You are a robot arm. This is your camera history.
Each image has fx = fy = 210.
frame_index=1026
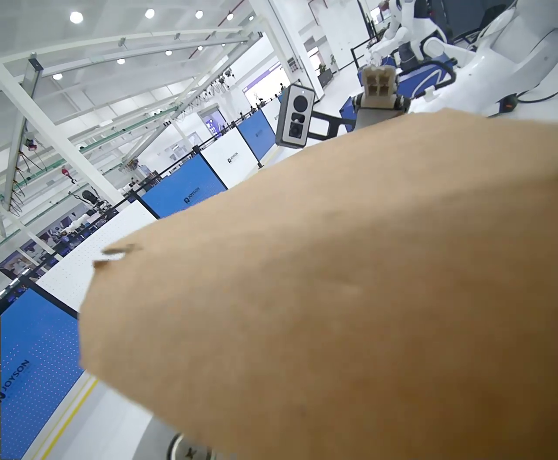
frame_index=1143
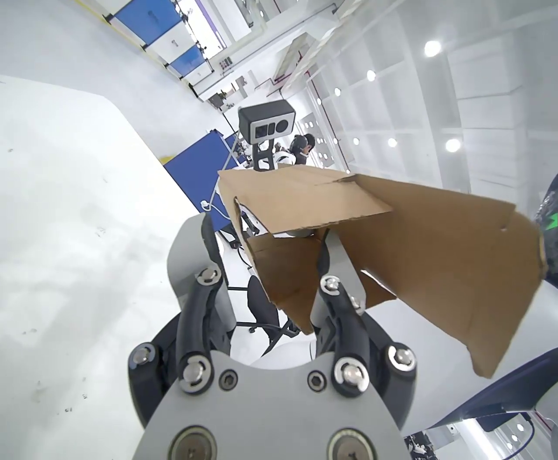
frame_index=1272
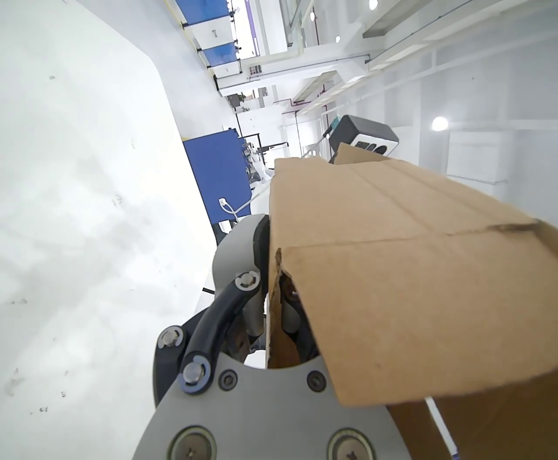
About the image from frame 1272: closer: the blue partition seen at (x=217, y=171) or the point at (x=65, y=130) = point at (x=65, y=130)
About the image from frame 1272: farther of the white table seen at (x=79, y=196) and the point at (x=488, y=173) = point at (x=488, y=173)
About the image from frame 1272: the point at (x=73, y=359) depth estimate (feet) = 0.6
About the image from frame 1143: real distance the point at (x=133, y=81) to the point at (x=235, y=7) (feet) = 17.2
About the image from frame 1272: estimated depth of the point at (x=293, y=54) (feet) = 20.0
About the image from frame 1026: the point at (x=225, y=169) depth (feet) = 13.0
